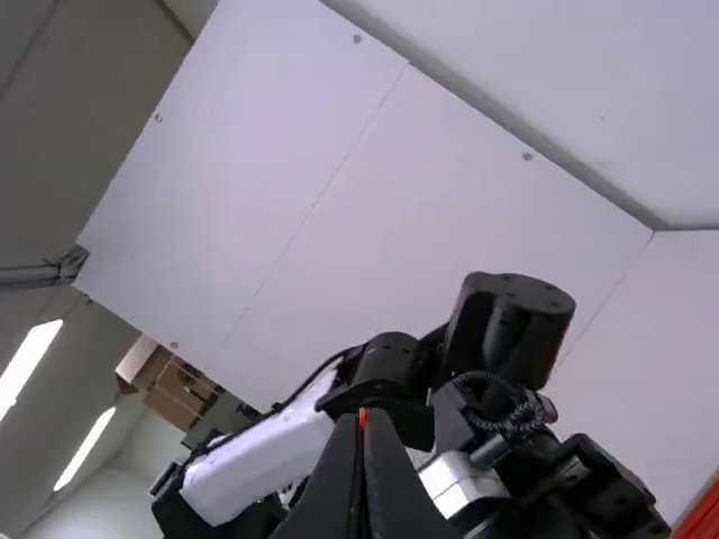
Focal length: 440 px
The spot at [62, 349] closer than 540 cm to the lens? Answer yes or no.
Yes.

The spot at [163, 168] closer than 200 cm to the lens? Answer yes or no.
Yes.

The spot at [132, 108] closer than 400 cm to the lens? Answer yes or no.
Yes.

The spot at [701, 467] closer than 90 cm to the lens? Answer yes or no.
Yes.

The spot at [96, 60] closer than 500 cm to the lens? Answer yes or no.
Yes.

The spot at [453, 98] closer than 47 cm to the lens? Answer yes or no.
No.

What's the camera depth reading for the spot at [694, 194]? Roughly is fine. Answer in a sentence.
The photo places the spot at [694, 194] at a depth of 72 cm.

